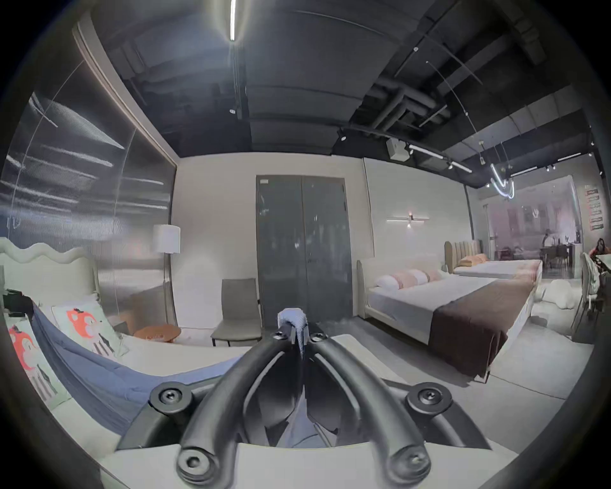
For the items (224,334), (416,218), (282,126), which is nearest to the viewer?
(224,334)

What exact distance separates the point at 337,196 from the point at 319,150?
83.9 cm

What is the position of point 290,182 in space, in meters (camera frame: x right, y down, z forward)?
(-0.239, -0.976, 2.694)

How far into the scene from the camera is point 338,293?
273.8 centimetres

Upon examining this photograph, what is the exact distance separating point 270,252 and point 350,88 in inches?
91.67

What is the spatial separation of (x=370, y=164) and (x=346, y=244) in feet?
5.265

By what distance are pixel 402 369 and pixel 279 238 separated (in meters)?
2.205

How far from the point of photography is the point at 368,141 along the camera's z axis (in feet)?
10.182

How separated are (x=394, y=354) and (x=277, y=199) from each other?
2.507 meters

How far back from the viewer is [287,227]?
2639 mm

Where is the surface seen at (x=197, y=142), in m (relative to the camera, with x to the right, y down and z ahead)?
(-1.859, -1.778, 2.436)

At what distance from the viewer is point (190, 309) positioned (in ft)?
7.160

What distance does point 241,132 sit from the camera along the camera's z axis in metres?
2.594

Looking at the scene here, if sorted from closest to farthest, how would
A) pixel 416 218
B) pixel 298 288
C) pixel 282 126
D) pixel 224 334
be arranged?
pixel 224 334 → pixel 282 126 → pixel 298 288 → pixel 416 218

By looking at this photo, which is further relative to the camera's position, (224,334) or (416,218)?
(416,218)

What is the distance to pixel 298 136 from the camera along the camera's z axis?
7.689ft

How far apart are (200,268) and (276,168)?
6.176 feet

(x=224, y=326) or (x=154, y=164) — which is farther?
(x=154, y=164)

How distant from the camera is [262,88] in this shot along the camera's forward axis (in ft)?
4.510

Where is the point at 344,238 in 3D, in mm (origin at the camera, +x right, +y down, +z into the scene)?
(609, -109, 2807)

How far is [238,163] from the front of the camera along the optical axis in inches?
100.30

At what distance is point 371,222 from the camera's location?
115.01 inches

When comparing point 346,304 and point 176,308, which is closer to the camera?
point 176,308
